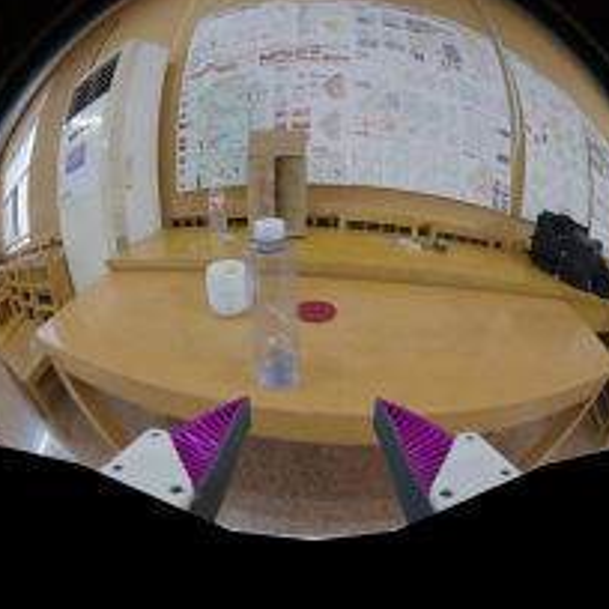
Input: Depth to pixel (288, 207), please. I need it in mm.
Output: about 957 millimetres
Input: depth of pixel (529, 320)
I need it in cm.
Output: about 52.2 centimetres
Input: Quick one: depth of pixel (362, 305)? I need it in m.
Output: about 0.587 metres
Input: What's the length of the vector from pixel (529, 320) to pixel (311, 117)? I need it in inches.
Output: about 43.4 inches
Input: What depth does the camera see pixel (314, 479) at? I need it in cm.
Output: about 87.4 centimetres
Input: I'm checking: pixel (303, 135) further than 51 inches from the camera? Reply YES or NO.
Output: NO
